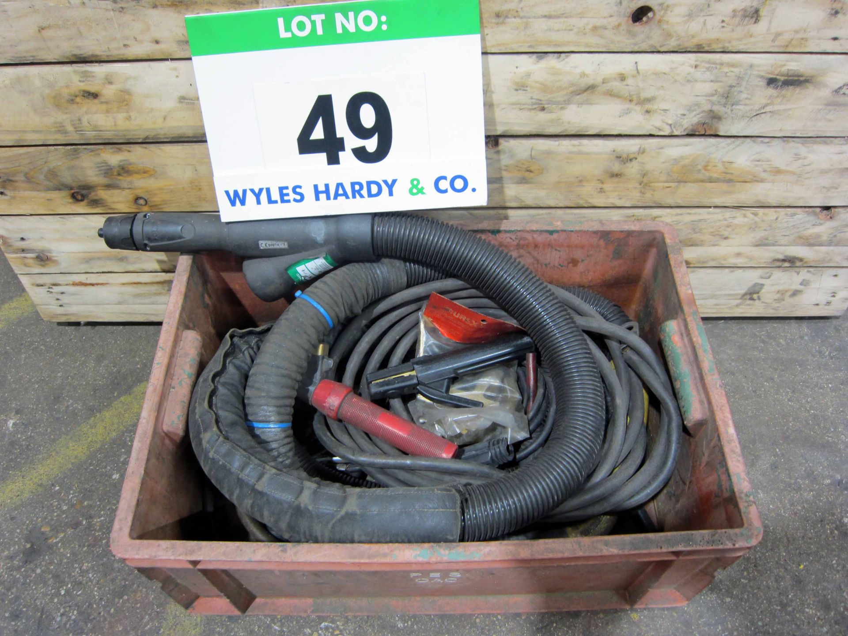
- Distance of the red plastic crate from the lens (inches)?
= 24.4
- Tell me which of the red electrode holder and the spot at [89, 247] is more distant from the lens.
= spot at [89, 247]
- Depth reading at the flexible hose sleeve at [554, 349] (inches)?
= 27.4
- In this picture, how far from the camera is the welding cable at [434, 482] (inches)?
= 25.9
